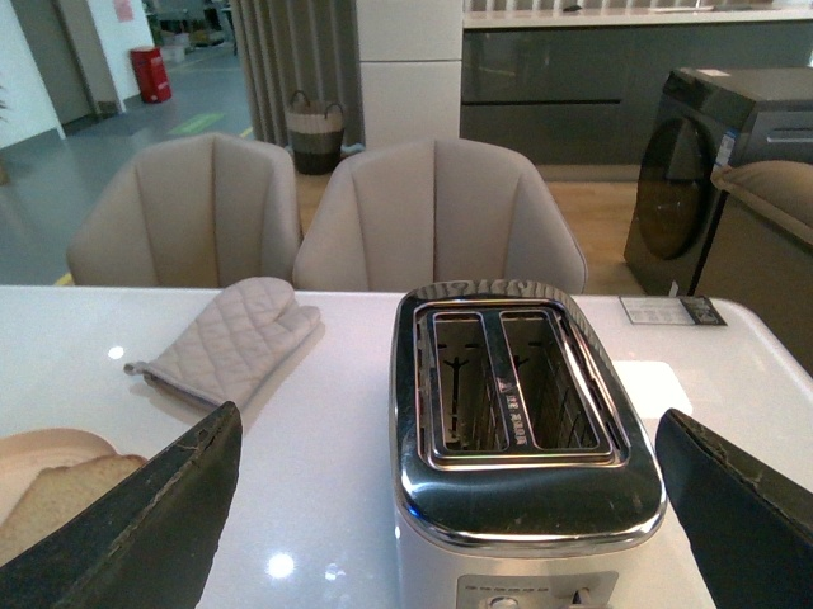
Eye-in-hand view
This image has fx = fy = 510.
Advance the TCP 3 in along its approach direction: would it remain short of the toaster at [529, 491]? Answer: Yes
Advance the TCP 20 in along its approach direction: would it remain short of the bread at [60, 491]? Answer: No
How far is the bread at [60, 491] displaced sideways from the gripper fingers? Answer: Left by 29 cm
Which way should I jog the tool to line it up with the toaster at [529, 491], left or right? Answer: Right
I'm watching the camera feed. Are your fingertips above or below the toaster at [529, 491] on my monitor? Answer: Above
